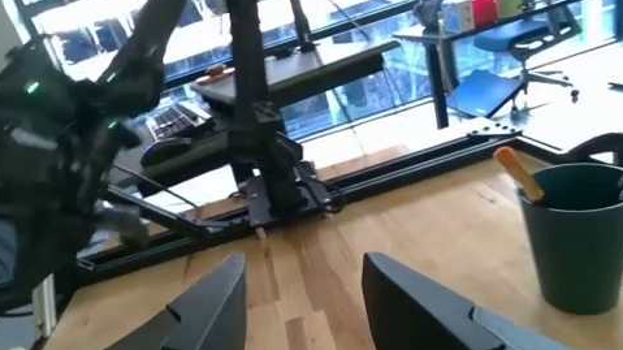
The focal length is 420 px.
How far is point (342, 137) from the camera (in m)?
3.57
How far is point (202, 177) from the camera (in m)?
0.95
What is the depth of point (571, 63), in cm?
343.5
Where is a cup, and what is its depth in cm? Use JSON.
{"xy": [580, 228], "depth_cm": 30.4}
